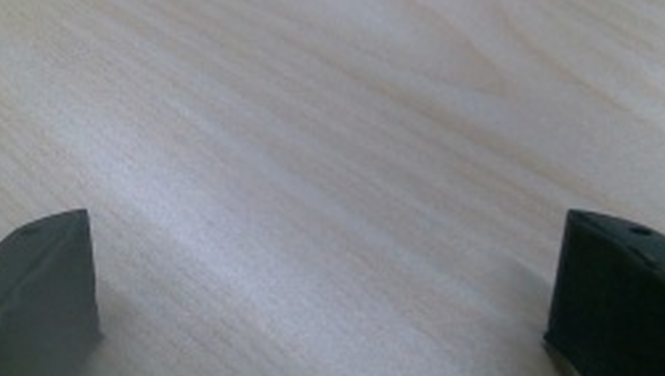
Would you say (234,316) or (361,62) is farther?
(361,62)

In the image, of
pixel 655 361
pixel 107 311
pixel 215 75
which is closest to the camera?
pixel 655 361

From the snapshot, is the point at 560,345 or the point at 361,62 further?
the point at 361,62

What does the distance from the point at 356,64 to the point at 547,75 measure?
0.140 feet

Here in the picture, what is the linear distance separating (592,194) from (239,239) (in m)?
0.070

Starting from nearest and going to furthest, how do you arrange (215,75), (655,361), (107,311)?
(655,361)
(107,311)
(215,75)

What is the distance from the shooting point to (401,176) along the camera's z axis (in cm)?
11.9

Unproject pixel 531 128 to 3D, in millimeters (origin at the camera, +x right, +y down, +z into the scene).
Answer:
(42, -12, 127)

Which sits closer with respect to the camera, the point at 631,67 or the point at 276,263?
the point at 276,263

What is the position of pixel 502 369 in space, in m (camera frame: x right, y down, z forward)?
(0.029, 0.031, 0.100)

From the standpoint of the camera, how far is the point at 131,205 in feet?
0.360

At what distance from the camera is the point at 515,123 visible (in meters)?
0.128

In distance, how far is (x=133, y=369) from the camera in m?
0.094

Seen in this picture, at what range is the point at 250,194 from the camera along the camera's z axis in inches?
4.46

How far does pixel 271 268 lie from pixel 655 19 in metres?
0.112

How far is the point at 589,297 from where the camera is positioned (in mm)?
85

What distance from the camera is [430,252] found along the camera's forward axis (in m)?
0.110

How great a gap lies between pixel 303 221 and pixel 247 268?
0.014m

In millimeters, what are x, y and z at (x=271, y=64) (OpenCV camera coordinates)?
(-14, -28, 131)

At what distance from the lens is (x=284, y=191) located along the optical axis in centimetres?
11.4

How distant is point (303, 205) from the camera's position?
0.113m

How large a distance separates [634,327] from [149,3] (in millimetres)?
121

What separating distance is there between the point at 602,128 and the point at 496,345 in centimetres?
5.6
